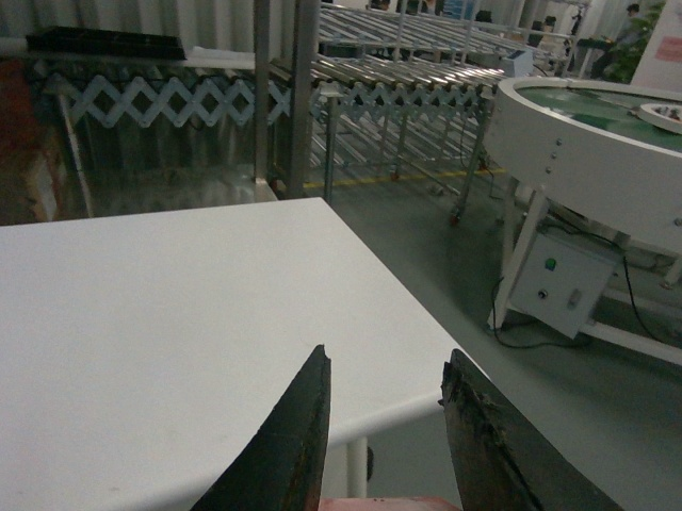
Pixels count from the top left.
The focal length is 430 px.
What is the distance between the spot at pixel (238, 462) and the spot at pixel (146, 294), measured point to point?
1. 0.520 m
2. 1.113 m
1
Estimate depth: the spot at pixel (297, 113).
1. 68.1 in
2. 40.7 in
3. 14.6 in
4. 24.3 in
2
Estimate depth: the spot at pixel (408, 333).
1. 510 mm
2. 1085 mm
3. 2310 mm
1
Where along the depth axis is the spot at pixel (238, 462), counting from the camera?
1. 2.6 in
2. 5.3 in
1
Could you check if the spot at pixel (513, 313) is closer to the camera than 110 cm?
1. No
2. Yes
1
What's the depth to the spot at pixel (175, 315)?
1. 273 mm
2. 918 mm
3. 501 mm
3
